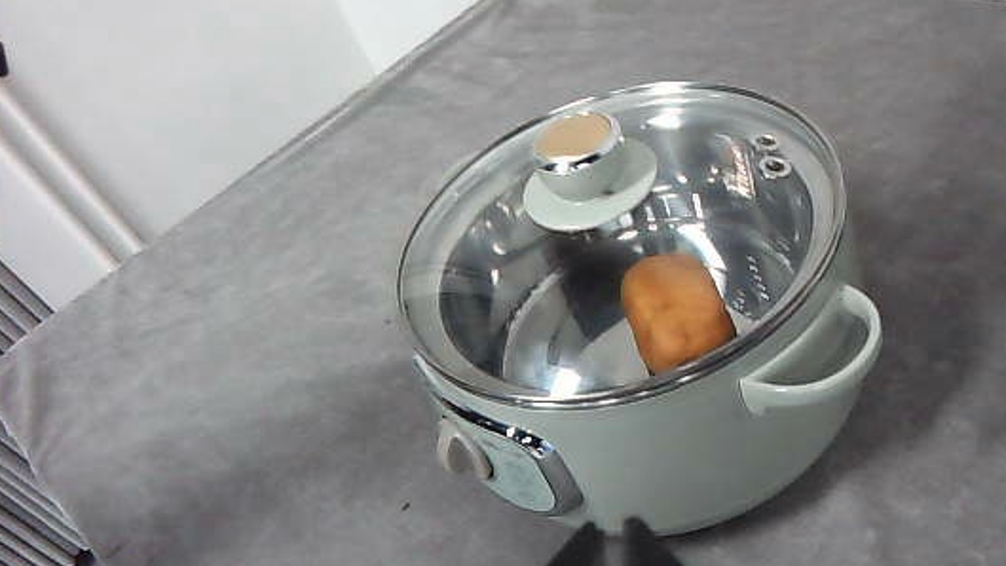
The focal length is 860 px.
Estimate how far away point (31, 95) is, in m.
1.28
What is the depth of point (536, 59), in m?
0.87
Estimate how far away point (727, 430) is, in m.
0.39
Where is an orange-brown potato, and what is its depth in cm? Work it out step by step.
Position in the image: (674, 310)
Edges: (631, 326), (716, 288)
Apparent span = √((716 − 631)² + (326 − 288)²) = 93 px
Real span ≈ 5.0 cm
Depth = focal length × real span ÷ apparent span = 860 × 5.0 ÷ 93 = 46.2 cm
